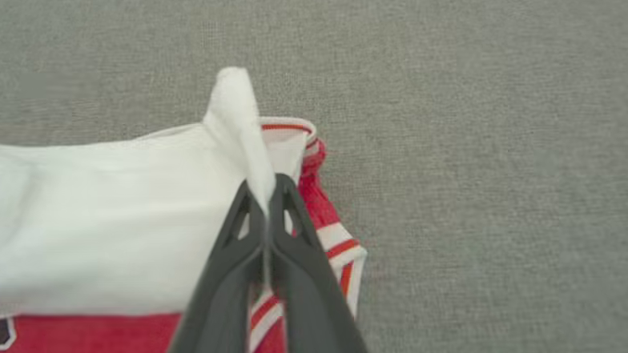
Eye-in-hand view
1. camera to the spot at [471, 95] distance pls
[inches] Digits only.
8.4
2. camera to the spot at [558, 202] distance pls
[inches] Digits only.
7.5
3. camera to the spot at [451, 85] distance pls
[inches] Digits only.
8.5
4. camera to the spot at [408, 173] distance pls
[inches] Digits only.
7.5
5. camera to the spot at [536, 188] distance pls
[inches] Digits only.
7.6
